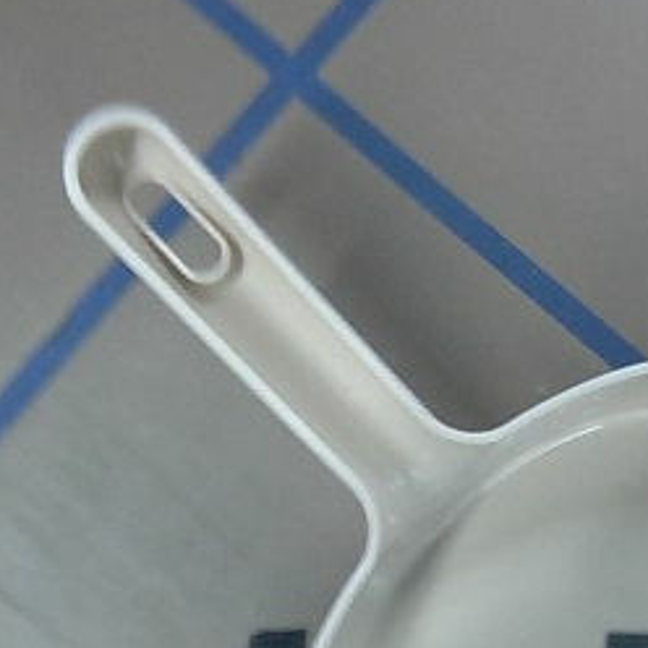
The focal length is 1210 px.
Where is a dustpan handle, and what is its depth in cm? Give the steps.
Pixel: (244, 299)
Edge pixels: (79, 124), (427, 489)
Apparent span = √((427 - 79)² + (489 - 124)²) = 504 px
Real span ≈ 16.1 cm
Distance = focal length × real span / apparent span = 1210 × 16.1 / 504 = 38.7 cm
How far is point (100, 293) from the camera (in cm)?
38.8
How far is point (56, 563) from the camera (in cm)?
38.2
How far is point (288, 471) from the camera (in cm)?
38.7
